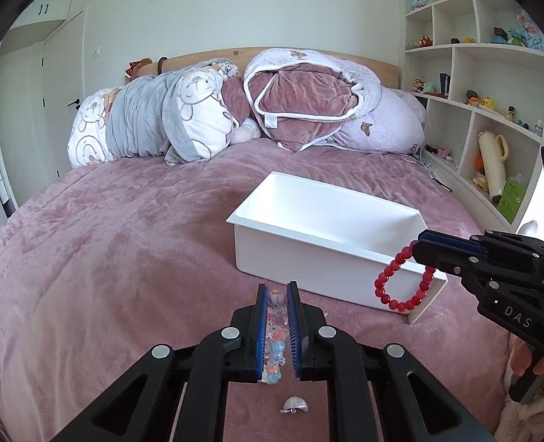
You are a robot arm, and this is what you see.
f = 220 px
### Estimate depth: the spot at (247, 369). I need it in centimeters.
6.3 centimeters

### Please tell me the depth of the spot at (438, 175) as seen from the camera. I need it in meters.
0.785 meters

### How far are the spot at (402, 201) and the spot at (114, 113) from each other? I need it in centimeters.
122.1 centimeters

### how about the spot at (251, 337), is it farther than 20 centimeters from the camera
no

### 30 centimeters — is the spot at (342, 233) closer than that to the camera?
no

